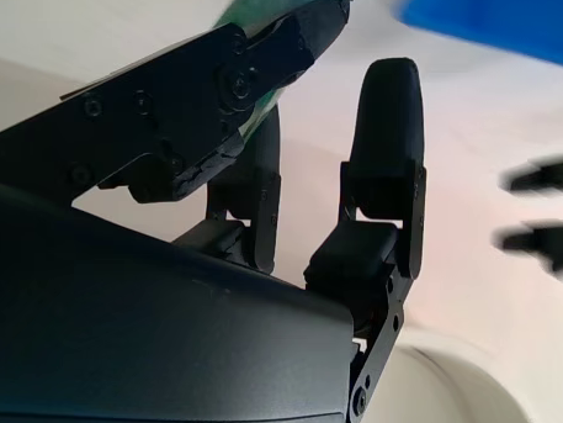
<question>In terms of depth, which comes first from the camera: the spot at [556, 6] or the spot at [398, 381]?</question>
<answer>spot at [556, 6]</answer>
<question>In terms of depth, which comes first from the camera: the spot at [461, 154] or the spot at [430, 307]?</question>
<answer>spot at [461, 154]</answer>
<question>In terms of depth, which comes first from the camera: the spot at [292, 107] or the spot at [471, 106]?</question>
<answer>spot at [471, 106]</answer>
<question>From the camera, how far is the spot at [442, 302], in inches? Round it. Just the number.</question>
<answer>34</answer>
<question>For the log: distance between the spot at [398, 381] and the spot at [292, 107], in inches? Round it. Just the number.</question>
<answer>25</answer>
